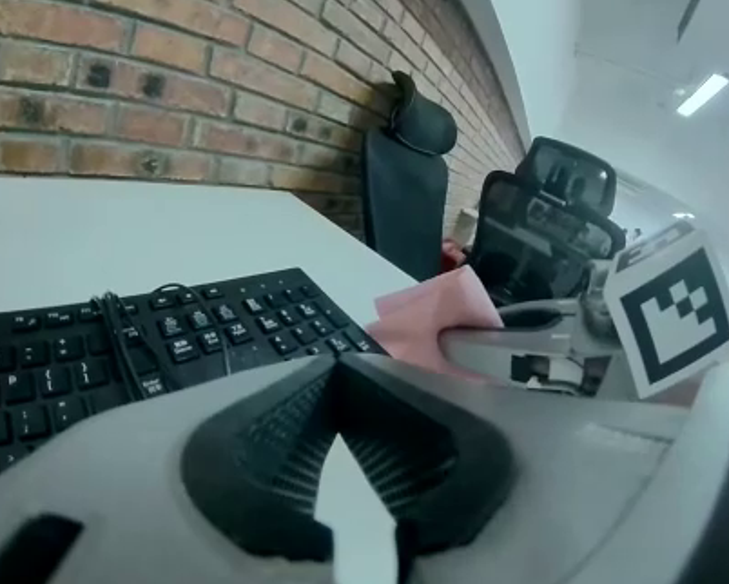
Am I right that the spot at pixel (263, 321) is closer to the camera than the spot at pixel (385, 318), or not? (yes/no)
Yes.
Now determine: the spot at pixel (537, 29) or the spot at pixel (508, 93), which is farther from the camera? Use a full sentence.
Comparing the spot at pixel (508, 93) and the spot at pixel (537, 29), the more distant object is the spot at pixel (508, 93).
Distance from the spot at pixel (412, 229) to the spot at pixel (189, 370)? Report lengths in meters. Use a full sentence.
In the real scene, the spot at pixel (189, 370) and the spot at pixel (412, 229) are separated by 0.625m, point to point.
Does the spot at pixel (140, 329) appear closer to the camera than the spot at pixel (412, 229) in this picture? (yes/no)
Yes.
Estimate the distance from the camera to the spot at pixel (189, 370). Report lengths in meters. Use a full sentence.
The spot at pixel (189, 370) lies at roughly 0.137m from the camera.
